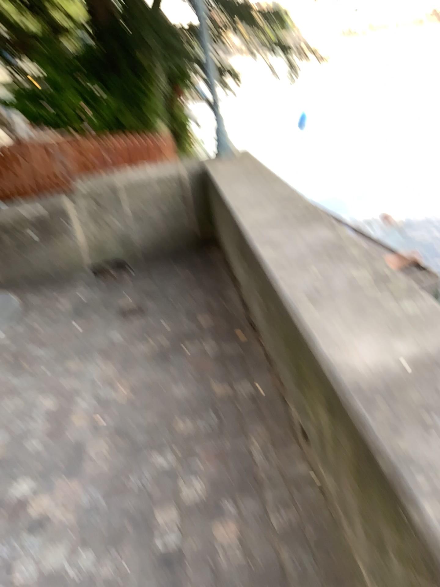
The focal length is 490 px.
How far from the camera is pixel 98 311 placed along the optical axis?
3686 mm

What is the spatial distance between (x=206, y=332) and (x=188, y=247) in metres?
1.64

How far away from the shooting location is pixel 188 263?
4.23m

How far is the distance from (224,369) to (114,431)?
664 millimetres

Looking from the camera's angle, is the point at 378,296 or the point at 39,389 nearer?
the point at 378,296

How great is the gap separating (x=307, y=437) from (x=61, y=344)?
78.1 inches

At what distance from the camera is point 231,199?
117 inches

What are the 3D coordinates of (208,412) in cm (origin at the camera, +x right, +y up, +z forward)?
(-6, -58, 236)

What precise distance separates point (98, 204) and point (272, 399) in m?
2.68

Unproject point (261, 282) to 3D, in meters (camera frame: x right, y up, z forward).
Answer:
(0.17, 0.04, 2.08)

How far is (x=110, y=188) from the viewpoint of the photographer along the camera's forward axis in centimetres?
428

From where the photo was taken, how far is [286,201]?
2.81m

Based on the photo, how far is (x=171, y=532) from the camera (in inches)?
70.2

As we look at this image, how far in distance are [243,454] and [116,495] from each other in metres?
0.54

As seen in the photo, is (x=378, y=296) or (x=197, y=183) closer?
(x=378, y=296)

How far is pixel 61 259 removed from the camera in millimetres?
4434

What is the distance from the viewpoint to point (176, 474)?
80.3 inches

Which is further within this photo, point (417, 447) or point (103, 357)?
point (103, 357)

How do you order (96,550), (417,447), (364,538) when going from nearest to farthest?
(417,447) < (364,538) < (96,550)

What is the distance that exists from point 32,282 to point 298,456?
3222 mm

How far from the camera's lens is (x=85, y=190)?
4.28 metres

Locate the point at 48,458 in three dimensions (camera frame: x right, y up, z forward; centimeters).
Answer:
(-80, -77, 227)

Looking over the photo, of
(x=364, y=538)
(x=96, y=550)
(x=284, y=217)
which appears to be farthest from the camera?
(x=284, y=217)
